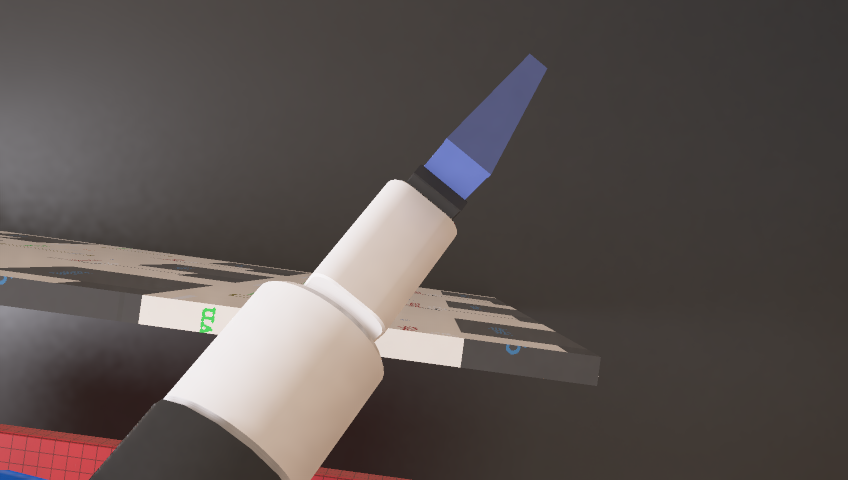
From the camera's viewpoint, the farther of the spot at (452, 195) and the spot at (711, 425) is the spot at (711, 425).
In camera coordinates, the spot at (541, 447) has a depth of 158.6 centimetres.
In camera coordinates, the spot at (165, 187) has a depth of 159.5 centimetres.
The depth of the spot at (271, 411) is 32.1 centimetres.
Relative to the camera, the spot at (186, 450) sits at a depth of 30.7 centimetres.
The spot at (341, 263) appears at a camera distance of 34.2 centimetres.
